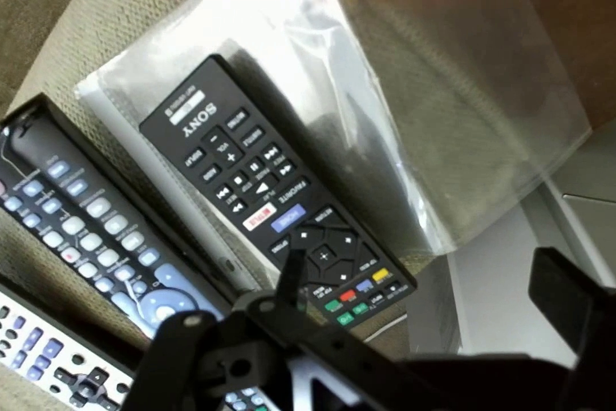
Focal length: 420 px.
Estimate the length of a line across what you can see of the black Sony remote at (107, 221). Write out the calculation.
Real span ≈ 4.4 cm
Opposite edges: (66, 263), (136, 194)
Apparent span = √((136 − 66)² + (263 − 194)²) = 98 px
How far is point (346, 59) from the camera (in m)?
0.16
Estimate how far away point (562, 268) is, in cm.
13.9
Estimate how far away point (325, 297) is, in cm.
19.4
